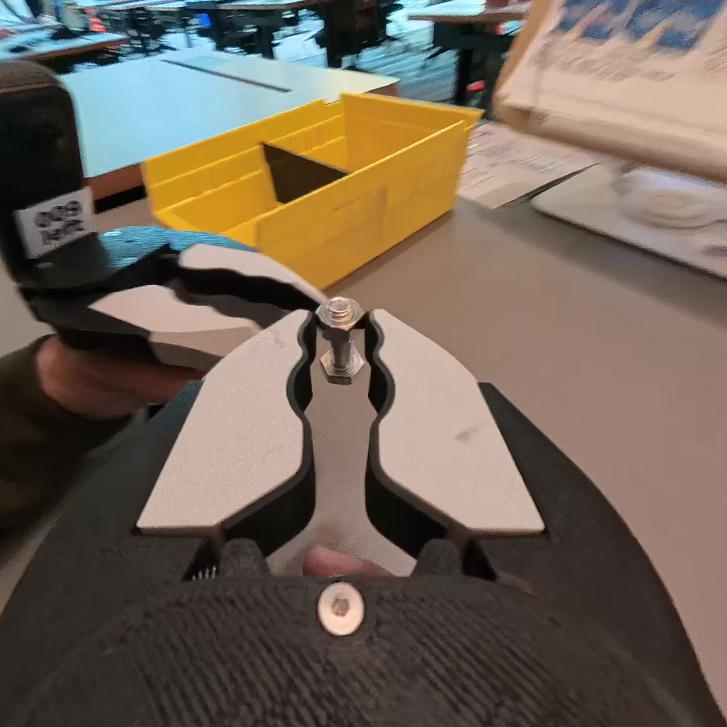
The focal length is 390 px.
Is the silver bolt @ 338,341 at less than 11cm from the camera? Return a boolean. false
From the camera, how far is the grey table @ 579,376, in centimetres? about 28.8cm
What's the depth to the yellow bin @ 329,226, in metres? about 0.323m
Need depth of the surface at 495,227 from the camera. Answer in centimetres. about 43.0cm
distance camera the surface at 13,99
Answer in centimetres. about 13.9cm
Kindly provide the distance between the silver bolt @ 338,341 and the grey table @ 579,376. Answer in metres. about 0.217m
